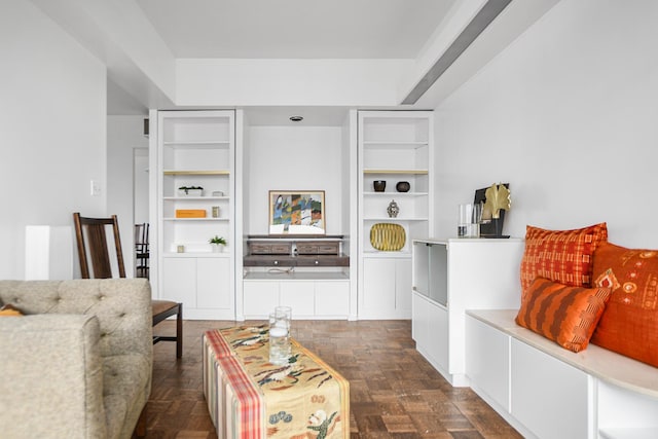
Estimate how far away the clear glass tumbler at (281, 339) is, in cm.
203.9
